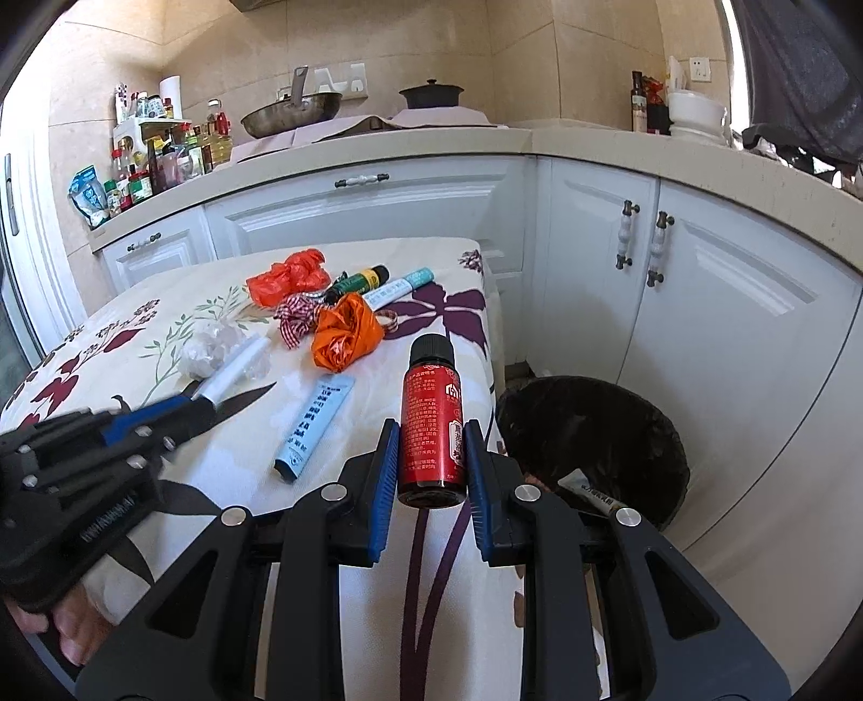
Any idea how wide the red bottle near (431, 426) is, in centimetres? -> 2.2 cm.
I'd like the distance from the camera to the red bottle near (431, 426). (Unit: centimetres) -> 11.2 cm.
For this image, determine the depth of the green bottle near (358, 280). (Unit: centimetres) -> 29.9 cm.
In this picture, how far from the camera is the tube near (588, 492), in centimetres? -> 41.3 cm.
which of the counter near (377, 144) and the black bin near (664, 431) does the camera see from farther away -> The counter.
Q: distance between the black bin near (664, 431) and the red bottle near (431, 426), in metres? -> 0.407 m.
